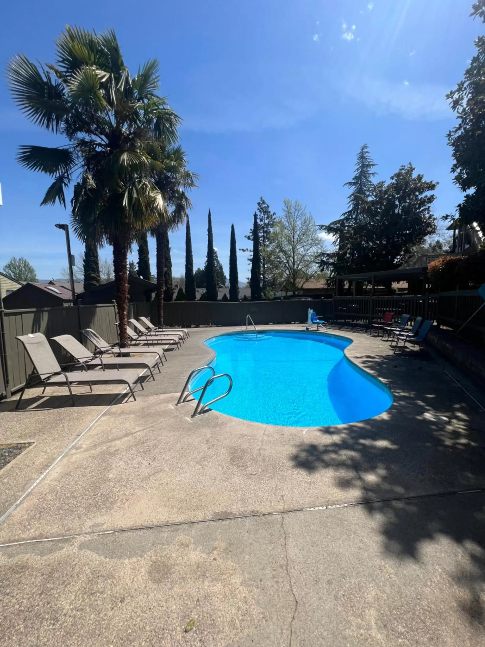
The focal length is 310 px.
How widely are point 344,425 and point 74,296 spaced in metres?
14.2

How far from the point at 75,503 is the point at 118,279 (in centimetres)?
745

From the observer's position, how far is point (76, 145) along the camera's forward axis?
27.0ft

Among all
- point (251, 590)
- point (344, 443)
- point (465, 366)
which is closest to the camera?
point (251, 590)

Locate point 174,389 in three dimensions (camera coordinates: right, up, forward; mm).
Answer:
(-1290, -1241, 5781)

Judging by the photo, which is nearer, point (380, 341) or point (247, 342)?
point (380, 341)

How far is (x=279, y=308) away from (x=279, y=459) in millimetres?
17153

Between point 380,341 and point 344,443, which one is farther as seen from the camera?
point 380,341

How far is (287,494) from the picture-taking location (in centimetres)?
264

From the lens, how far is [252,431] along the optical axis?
3928mm

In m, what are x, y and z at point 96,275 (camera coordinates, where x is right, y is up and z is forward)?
(-12.73, 4.13, 26.66)

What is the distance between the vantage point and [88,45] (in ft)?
24.8

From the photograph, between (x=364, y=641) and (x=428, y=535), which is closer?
(x=364, y=641)

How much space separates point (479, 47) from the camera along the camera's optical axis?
629 centimetres

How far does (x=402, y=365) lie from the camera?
7703 mm

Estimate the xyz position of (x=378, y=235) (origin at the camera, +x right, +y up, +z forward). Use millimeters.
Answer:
(10665, 6910, 24078)

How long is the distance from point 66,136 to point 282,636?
1046 centimetres

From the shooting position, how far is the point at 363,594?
1.76 metres

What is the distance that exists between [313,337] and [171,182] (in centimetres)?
1017

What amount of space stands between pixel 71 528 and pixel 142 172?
8.52m

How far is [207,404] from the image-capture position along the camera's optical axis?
4633 mm

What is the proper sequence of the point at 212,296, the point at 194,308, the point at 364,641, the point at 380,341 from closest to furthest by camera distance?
the point at 364,641 → the point at 380,341 → the point at 194,308 → the point at 212,296

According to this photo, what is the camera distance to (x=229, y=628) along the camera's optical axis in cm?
159
